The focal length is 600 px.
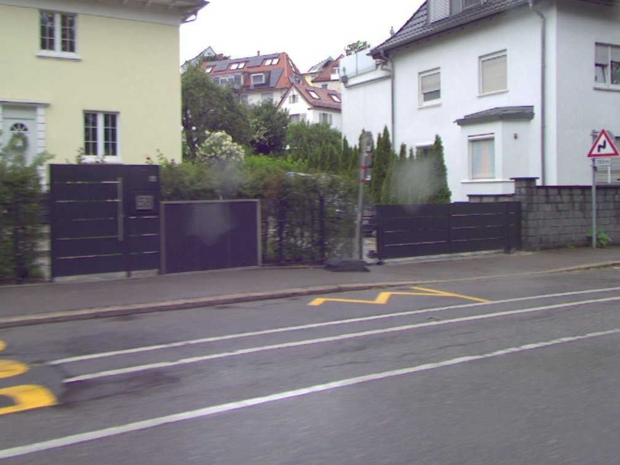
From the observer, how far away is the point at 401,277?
11.0 m

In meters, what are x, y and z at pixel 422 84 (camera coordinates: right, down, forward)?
(4.43, -5.69, 24.62)

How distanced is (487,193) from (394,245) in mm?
4746

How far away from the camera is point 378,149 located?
20.7m

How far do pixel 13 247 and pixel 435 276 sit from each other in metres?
7.33

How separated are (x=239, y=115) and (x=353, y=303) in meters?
21.3

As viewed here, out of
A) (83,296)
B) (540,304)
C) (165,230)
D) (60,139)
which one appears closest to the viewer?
(83,296)

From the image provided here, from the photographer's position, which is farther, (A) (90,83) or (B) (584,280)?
(A) (90,83)

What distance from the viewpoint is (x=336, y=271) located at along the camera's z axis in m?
11.0

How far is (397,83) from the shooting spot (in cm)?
2571

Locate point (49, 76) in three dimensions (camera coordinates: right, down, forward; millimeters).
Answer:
(-7666, -4426, 16778)

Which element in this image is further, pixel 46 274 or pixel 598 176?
pixel 598 176

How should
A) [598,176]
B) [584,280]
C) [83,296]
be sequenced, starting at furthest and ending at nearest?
[598,176] → [584,280] → [83,296]

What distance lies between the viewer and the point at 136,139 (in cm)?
1838

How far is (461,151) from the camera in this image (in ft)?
72.0

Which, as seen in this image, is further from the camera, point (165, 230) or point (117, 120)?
point (117, 120)

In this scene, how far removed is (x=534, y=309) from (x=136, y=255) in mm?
6037

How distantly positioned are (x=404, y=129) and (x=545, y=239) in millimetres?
9771

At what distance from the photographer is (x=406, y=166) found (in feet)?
64.7

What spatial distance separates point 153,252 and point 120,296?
218 cm

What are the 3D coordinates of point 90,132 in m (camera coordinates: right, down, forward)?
(-8.04, -3.50, 21.12)

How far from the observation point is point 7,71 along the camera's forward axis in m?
16.1

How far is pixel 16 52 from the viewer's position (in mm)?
16190
